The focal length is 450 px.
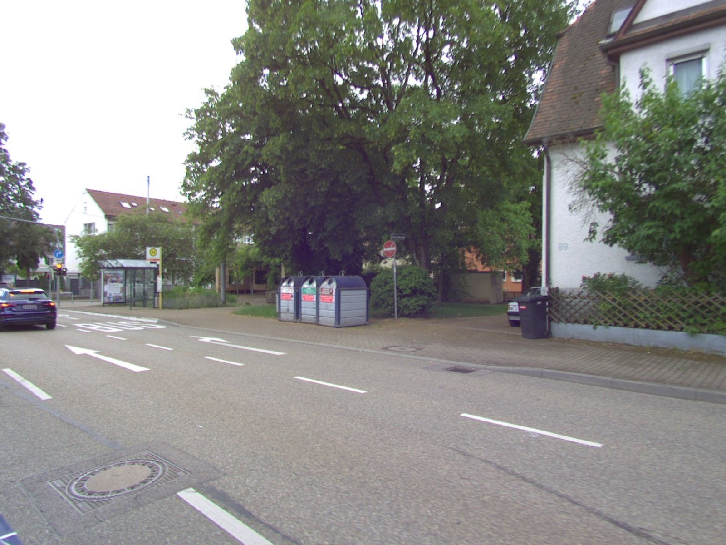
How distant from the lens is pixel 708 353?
8.79 meters

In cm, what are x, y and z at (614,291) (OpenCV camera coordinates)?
(553, 42, 1047)

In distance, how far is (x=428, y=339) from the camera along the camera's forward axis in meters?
12.6

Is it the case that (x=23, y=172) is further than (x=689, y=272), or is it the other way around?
(x=23, y=172)

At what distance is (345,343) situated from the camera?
1210cm

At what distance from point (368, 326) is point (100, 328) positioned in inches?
451

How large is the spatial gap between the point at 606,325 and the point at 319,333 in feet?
26.0

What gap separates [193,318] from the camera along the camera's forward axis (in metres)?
20.9

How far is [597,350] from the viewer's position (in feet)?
32.2

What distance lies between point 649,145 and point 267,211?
14.6m

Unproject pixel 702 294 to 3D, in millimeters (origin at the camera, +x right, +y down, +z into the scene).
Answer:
(6462, 416, 9176)

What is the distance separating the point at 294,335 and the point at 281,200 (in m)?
5.43

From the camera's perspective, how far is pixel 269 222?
1735cm

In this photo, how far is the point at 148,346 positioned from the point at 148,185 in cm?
2856

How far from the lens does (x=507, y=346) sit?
1077 cm

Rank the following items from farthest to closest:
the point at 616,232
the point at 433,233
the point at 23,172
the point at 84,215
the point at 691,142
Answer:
1. the point at 84,215
2. the point at 23,172
3. the point at 433,233
4. the point at 616,232
5. the point at 691,142

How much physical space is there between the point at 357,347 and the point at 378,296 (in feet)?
22.4

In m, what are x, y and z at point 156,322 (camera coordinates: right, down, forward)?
(-8.71, 2.06, 18.46)

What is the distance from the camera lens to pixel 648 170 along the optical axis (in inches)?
374

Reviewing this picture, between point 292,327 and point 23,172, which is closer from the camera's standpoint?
point 292,327

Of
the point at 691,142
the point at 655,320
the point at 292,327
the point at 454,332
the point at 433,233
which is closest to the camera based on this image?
the point at 691,142

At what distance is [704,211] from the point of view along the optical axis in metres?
8.57

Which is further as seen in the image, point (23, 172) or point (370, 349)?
point (23, 172)
